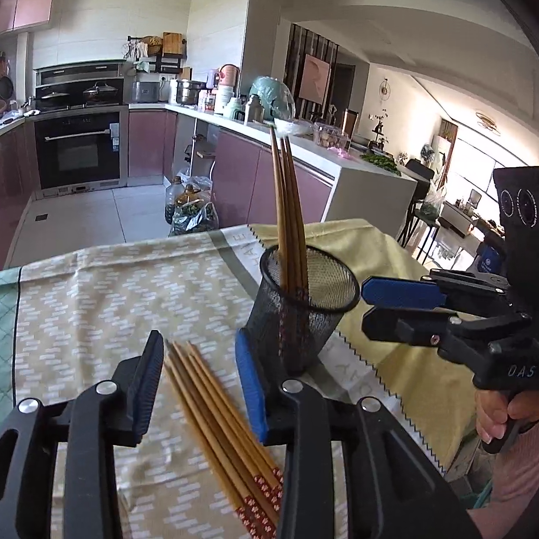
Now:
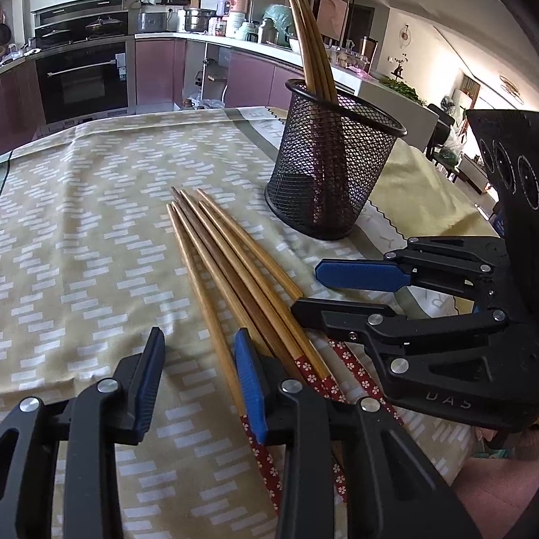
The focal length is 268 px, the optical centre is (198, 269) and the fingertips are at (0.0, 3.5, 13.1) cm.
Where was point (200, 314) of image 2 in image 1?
[189, 447]
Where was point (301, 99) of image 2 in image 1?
[267, 292]
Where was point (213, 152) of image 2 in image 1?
[199, 294]
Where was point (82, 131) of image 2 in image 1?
[83, 261]
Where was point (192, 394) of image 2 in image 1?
[185, 498]
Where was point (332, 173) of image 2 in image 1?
[295, 330]
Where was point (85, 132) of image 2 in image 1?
[86, 262]
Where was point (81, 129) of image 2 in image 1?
[83, 258]
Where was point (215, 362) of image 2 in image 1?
[200, 478]
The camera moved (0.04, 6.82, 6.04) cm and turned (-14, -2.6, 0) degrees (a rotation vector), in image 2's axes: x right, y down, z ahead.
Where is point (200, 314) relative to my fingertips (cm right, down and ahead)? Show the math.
In image 1: (189, 447)
Lens distortion: too large to triangulate
Depth by eye ≈ 14.0 cm
Right of the camera = (x - centre x) * depth / focal length = (200 - 198) * 14.0 / 268 = 0.1 cm
Down from the camera = (y - centre y) * depth / focal length = (314 - 269) * 14.0 / 268 = 2.4 cm
Offset = (right, down, depth) - fingertips = (0.1, 2.4, 14.0) - (0.0, 3.5, 13.1) = (0.1, -1.1, 0.9) cm
If I closed now, would that point be between the fingertips? maybe
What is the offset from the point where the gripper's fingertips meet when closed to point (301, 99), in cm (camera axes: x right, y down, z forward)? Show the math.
In image 1: (267, 292)
Lens distortion: too large to triangulate
Depth by eye ≈ 12.9 cm
Right of the camera ≈ 6.2 cm
Down from the camera ≈ -10.2 cm
Offset = (right, down, depth) - fingertips = (6.2, -10.2, 12.9) - (0.0, 3.5, 13.1) = (6.2, -13.7, -0.2) cm
If I closed now, would that point be between the fingertips? no
